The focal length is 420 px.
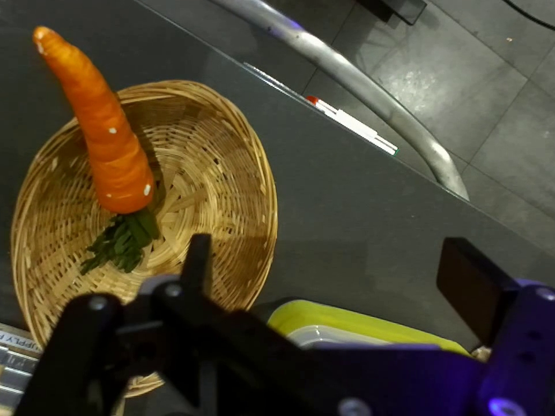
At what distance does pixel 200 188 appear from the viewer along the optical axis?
1.107 ft

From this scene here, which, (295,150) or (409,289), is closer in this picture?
(295,150)

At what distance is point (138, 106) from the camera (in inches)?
10.18

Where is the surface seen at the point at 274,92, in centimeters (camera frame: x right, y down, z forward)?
(-0.3, -9.0, 33.1)

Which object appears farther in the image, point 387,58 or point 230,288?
point 387,58

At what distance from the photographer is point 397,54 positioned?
136.3cm

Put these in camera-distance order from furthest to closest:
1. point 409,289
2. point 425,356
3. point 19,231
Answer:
point 409,289 → point 19,231 → point 425,356

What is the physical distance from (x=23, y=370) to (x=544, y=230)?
1904 millimetres

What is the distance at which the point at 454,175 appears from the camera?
0.509 meters

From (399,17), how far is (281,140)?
44.70 inches

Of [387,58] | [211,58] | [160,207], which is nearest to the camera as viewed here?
[211,58]

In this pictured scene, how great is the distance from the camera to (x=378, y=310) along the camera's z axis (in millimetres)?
433

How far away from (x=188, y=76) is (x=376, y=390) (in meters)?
0.280

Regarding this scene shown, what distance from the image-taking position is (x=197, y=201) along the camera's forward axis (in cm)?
34.1

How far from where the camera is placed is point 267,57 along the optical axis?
1.043 m

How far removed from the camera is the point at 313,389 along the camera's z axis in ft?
0.240

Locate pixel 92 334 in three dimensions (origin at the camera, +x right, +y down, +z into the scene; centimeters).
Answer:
(-4.2, 2.9, 9.4)

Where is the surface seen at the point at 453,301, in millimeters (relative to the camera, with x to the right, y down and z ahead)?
(62, 33, 155)

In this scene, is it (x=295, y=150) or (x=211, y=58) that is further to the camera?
(x=295, y=150)

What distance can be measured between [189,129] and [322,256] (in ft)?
0.566

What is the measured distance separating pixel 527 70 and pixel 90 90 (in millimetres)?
1627

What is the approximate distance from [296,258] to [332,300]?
63mm

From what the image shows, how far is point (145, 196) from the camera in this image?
280 mm
